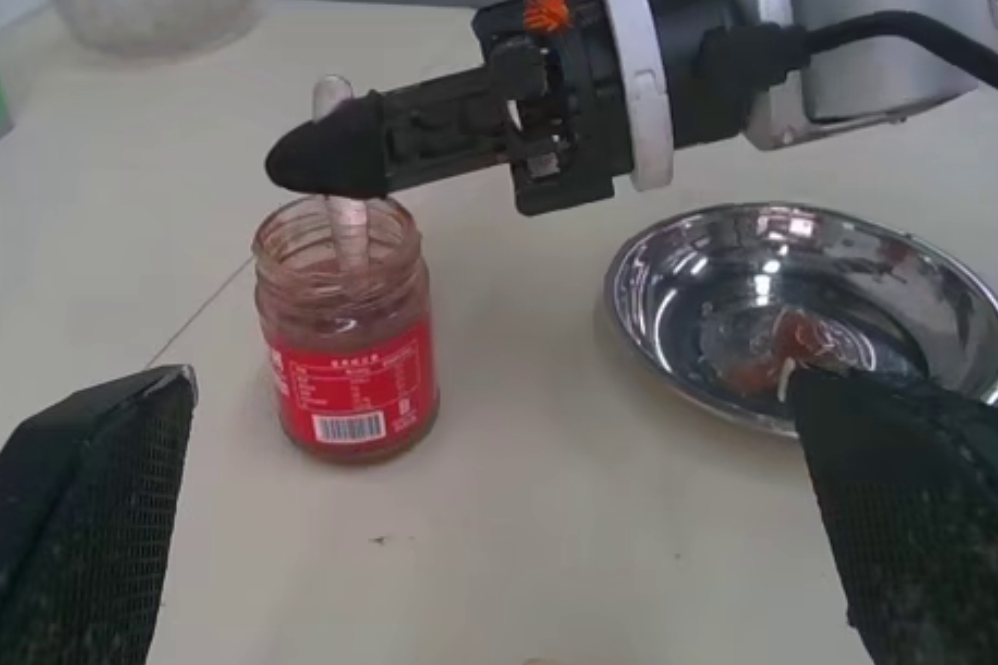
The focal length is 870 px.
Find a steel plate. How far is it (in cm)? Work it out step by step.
Position in the image: (713, 299)
Edge pixels: (626, 338), (988, 286)
Span in pixels = √((988 - 626)² + (338 - 286)²) = 366 px
Real span ≈ 13.4 cm
Distance = focal length · real span / span in pixels = 870 · 13.4 / 366 = 31.9 cm
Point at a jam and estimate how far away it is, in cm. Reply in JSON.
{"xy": [347, 358], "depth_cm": 26.7}
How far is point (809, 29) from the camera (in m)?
0.214
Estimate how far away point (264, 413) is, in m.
0.328
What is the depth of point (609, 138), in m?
0.220
